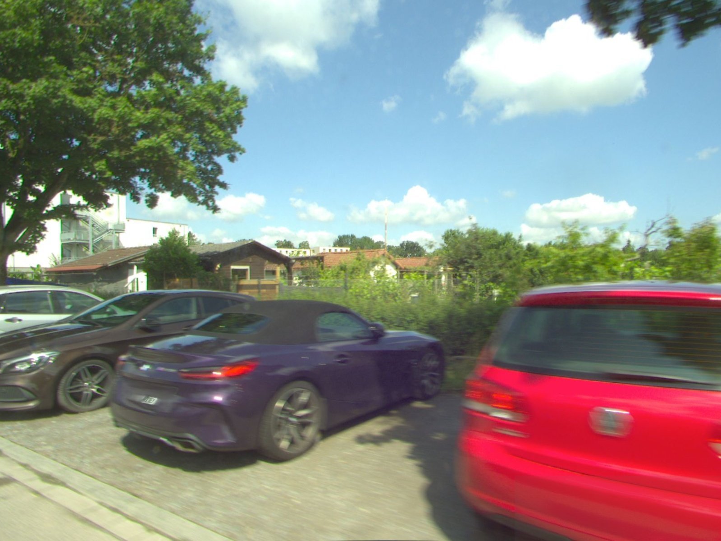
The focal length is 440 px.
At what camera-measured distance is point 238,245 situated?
59.8 ft

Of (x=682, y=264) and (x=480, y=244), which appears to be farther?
(x=480, y=244)

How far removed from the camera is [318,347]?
428cm

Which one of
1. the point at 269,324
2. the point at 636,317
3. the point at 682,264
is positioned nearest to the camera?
the point at 636,317

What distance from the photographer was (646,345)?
12.4ft

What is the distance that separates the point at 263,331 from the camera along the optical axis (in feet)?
13.4

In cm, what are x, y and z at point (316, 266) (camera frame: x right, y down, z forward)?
(-254, -23, 2597)

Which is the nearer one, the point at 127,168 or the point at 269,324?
the point at 269,324

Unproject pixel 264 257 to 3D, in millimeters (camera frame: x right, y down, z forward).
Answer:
(-4063, -535, 19120)

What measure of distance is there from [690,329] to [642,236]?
1351 centimetres

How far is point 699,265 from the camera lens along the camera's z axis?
8.77 m

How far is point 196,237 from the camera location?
31850 millimetres

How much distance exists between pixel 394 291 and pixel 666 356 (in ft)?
42.4

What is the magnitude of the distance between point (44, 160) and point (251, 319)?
9.59 metres

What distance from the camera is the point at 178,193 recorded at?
1087cm

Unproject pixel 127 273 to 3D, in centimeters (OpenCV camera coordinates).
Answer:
(-1105, 17, 2162)

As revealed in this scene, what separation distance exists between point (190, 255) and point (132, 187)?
12.4 feet

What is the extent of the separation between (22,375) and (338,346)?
357 centimetres

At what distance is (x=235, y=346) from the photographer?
3.88m

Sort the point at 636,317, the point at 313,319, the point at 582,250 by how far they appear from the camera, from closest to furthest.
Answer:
the point at 636,317, the point at 313,319, the point at 582,250

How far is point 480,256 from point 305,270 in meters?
11.6

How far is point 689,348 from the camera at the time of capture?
8.76 ft

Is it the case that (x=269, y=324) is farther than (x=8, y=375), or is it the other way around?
(x=8, y=375)
